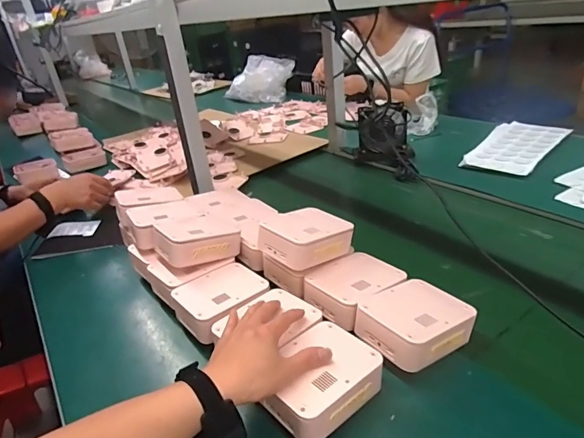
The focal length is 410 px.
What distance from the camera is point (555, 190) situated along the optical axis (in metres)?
0.860

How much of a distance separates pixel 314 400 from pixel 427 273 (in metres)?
0.343

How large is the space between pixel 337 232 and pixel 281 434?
289mm

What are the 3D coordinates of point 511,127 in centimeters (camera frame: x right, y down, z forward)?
(59.5, -25.0, 117.6)

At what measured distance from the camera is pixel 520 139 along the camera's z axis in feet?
3.572

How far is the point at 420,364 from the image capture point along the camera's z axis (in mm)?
485

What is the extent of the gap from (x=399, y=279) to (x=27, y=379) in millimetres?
918

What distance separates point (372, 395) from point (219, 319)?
211 millimetres

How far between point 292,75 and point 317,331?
1583 millimetres

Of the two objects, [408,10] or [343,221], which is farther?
[408,10]

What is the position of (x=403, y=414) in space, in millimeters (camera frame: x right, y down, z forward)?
(122, 216, 468)

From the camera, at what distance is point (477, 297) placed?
0.611m

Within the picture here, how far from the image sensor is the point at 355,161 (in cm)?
112.0

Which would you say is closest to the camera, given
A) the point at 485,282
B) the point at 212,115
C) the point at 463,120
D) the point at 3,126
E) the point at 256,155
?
the point at 485,282

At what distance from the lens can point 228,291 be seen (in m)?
0.611

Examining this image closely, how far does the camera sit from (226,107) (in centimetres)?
208.1

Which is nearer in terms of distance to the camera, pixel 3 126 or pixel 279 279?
pixel 279 279

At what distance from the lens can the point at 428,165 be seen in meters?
1.036

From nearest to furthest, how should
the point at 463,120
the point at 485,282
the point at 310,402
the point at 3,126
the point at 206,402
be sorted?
the point at 206,402, the point at 310,402, the point at 485,282, the point at 463,120, the point at 3,126

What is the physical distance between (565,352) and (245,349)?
1.284ft

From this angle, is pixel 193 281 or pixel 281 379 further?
pixel 193 281

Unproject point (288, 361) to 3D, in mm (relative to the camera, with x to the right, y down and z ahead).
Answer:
(-5, 152, 444)

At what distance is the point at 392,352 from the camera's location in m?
0.495
